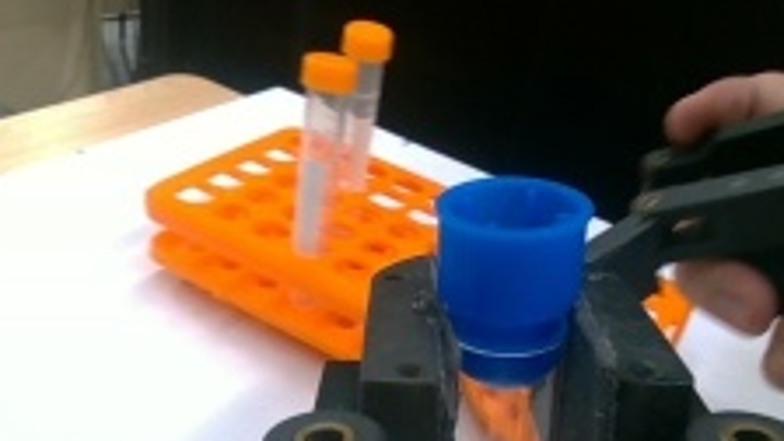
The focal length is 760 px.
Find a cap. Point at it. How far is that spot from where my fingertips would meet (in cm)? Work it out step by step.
Where the fingertips would meet: pixel (480, 324), depth ≈ 11.2 cm
Cap: pixel (516, 288), depth ≈ 9.3 cm
Forward = object depth - fingertip depth = 9.3 - 11.2 = -1.9 cm
Right of the fingertips ≈ 0.3 cm
Down from the fingertips ≈ -0.5 cm
Total distance = √(forward² + right² + down²) = √((-1.9)² + 0.3² + (-0.5)²) = 2.0 cm
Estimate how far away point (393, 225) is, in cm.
36.9
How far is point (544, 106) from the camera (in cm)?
113.3
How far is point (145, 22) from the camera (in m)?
1.403
